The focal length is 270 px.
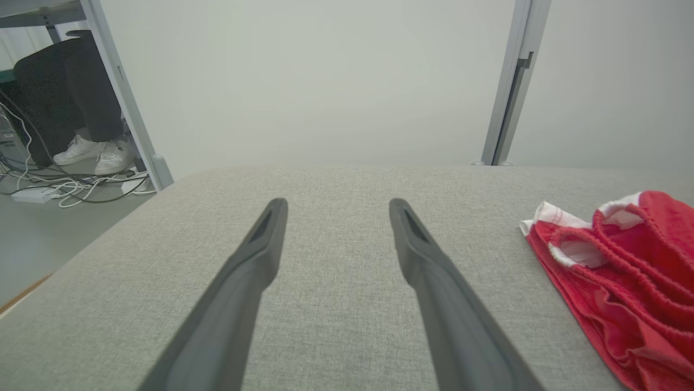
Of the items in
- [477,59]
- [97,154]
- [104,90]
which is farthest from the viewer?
[97,154]

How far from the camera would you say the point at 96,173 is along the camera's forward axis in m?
1.229

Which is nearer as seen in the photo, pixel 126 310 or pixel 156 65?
pixel 126 310

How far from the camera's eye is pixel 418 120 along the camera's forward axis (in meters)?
0.651

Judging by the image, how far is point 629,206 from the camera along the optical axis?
0.596 ft

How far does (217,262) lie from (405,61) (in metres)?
0.551

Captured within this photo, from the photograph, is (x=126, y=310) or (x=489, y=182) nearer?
(x=126, y=310)

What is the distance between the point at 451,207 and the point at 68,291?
38.7 cm

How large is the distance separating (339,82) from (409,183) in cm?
38.2

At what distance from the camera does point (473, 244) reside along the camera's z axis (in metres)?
0.246

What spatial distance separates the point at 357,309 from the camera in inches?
7.78

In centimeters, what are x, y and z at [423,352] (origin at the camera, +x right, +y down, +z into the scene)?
(4.9, 10.6, 17.0)

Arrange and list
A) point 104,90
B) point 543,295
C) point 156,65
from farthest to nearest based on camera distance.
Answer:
point 104,90 > point 156,65 > point 543,295

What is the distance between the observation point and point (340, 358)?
17.0 centimetres

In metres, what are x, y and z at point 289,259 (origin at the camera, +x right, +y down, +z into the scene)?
(-0.054, 0.065, 0.244)

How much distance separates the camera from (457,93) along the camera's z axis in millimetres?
606

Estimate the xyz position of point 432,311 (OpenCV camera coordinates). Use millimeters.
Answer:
(22, 32, 69)

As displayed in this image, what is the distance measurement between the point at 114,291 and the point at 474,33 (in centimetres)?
70.2

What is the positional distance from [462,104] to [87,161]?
1.854 m

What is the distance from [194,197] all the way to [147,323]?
198 mm

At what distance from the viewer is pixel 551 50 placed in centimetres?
54.0

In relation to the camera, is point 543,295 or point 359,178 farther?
point 359,178

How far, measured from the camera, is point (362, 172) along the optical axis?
1.295 feet
